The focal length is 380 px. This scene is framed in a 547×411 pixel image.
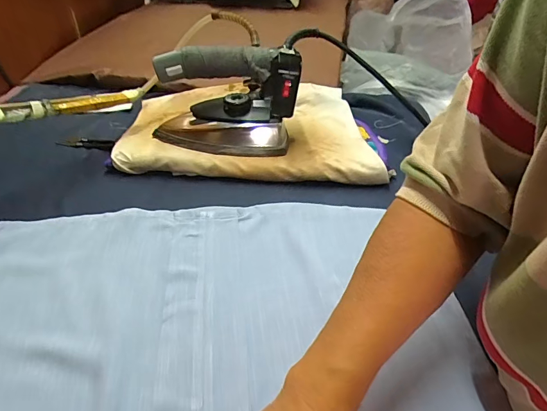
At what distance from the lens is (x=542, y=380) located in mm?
239

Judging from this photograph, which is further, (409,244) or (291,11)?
(291,11)

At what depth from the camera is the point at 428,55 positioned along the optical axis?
1.511 m

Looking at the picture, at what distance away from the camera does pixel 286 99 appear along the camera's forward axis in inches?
20.46

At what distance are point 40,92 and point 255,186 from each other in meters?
0.551

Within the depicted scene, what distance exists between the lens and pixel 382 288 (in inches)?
10.67

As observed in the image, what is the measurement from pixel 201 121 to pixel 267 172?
0.402ft

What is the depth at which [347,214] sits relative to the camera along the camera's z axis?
49.1 cm

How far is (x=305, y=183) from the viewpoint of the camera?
53.7cm

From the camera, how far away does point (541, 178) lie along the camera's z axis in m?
0.208

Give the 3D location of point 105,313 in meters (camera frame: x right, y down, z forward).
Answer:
(-0.161, 0.104, 0.369)

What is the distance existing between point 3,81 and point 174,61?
471 mm

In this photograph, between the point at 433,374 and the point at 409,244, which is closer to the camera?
the point at 409,244

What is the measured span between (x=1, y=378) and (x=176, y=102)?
486mm

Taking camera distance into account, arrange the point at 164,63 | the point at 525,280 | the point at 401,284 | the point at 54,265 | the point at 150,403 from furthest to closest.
the point at 164,63 > the point at 54,265 > the point at 150,403 > the point at 401,284 > the point at 525,280

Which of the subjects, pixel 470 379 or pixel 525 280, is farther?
pixel 470 379

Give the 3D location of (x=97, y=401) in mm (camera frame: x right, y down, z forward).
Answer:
(-139, 155, 304)

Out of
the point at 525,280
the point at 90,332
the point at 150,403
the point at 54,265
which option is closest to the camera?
the point at 525,280

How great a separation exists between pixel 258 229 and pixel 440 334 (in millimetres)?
223

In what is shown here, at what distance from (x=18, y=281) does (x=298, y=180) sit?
34.8 cm

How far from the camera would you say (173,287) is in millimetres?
397

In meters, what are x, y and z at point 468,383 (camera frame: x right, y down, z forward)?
(0.167, 0.152, 0.329)

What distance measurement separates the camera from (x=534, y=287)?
0.218 metres
